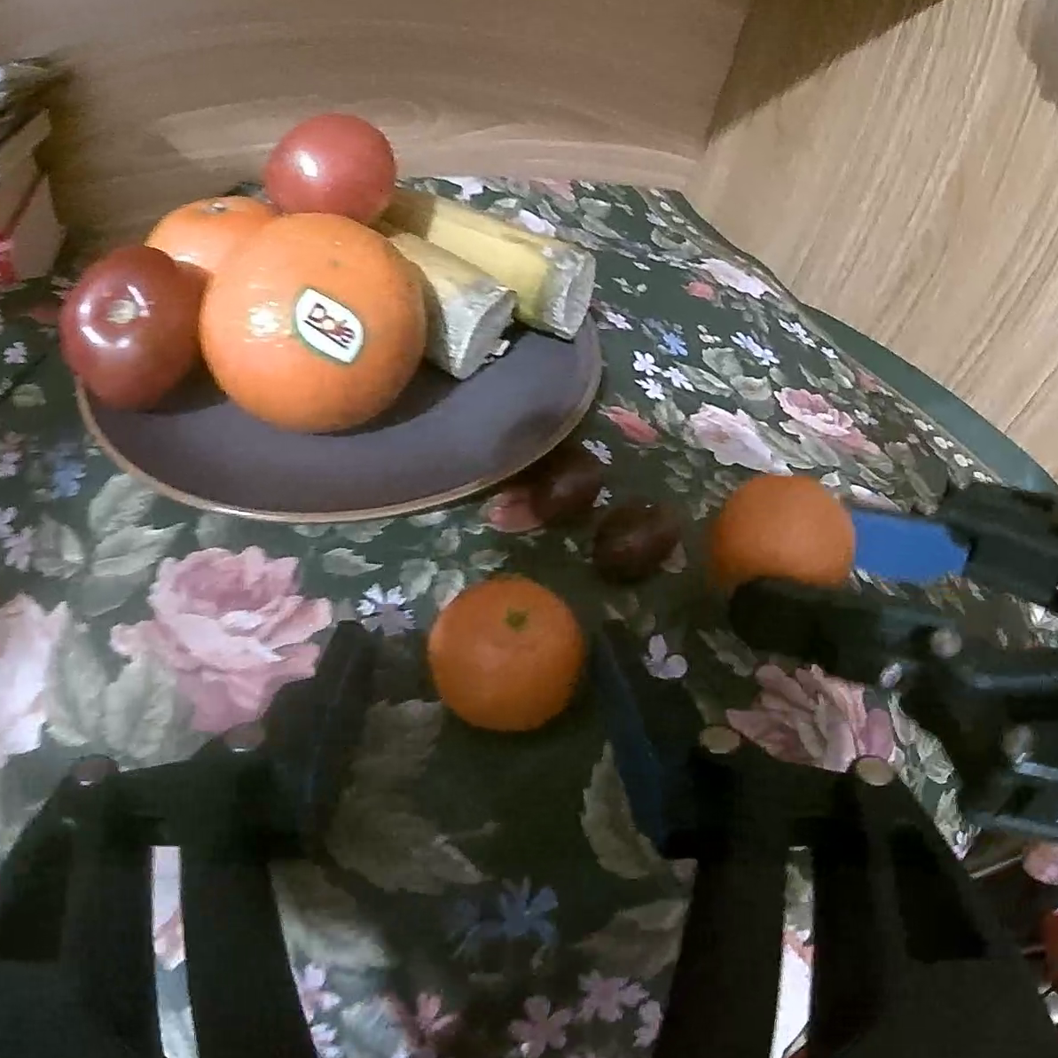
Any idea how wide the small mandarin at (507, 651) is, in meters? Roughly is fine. around 0.03 m
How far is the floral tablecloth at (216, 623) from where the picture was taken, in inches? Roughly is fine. around 5 in
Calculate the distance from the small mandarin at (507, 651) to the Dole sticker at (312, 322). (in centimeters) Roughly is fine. around 9 cm
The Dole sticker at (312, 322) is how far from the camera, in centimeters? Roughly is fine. around 12 cm
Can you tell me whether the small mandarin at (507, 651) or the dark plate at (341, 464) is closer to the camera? the small mandarin
